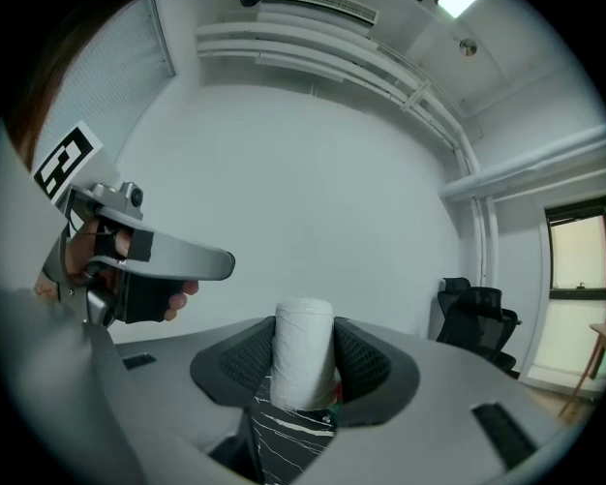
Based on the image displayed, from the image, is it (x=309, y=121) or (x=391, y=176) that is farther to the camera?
(x=391, y=176)

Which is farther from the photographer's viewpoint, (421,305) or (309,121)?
(421,305)

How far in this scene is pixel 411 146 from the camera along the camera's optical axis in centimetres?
123.9

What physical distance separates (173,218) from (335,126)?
1.345 meters

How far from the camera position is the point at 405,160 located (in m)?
1.173

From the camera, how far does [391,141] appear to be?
3.779ft

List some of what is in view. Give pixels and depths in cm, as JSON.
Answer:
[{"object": "white roll", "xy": [303, 351], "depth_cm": 8.5}]

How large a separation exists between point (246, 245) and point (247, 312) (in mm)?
376

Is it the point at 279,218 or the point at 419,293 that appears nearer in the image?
the point at 279,218

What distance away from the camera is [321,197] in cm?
91.2

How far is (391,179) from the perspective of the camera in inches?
42.73

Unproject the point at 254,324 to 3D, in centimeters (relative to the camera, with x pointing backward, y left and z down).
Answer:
(-9.0, 3.4, 5.6)

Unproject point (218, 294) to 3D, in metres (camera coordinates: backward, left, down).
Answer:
(-0.713, 0.466, 0.287)

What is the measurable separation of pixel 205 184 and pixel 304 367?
3.217 ft

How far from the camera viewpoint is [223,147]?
0.780 metres

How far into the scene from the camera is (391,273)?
1.012 meters

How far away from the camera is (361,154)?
1.030 m

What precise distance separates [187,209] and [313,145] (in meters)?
0.925
